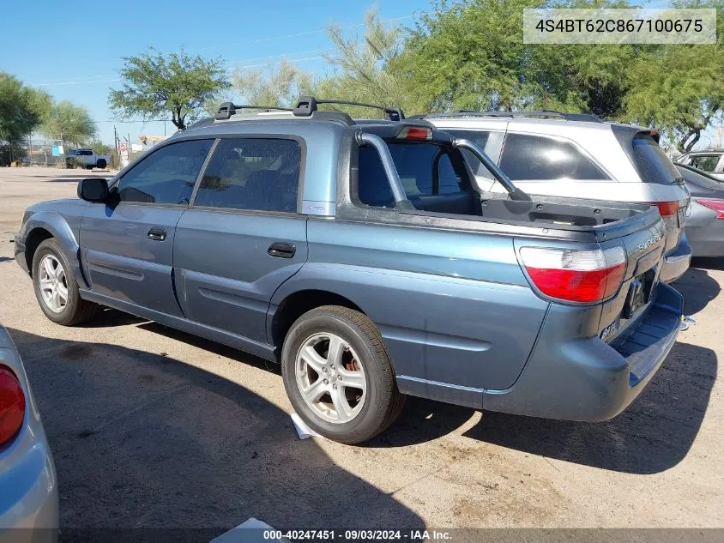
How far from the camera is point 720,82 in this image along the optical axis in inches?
790

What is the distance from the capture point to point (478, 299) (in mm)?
2901

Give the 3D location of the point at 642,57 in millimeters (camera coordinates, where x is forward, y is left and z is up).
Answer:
(21538, -9710, 7405)

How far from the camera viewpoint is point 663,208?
5.38m

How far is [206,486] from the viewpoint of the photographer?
310 cm

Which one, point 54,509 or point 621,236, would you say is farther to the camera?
point 621,236

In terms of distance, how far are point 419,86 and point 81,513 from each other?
57.0 feet

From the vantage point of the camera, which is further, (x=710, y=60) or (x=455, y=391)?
(x=710, y=60)

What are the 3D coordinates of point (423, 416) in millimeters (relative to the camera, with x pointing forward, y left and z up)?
(3983, -393, -930)

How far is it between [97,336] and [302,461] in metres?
2.75

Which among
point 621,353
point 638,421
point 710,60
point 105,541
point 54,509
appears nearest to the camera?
point 54,509

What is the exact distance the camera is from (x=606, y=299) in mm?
2878

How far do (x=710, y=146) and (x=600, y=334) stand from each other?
24.9 metres

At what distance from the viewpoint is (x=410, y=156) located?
415 centimetres

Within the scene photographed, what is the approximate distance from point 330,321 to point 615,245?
1.50 m

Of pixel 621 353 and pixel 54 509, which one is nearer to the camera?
pixel 54 509

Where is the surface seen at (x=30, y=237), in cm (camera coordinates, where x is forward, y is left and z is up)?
(563, 301, 31)

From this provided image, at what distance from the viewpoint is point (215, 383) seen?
435 centimetres

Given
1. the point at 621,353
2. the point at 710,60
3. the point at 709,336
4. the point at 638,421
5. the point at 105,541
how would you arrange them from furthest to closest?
the point at 710,60 → the point at 709,336 → the point at 638,421 → the point at 621,353 → the point at 105,541

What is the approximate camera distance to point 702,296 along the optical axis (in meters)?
7.33

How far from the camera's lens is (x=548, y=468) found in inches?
134

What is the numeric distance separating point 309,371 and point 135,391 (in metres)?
1.33

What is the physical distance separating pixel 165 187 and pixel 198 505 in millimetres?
2485
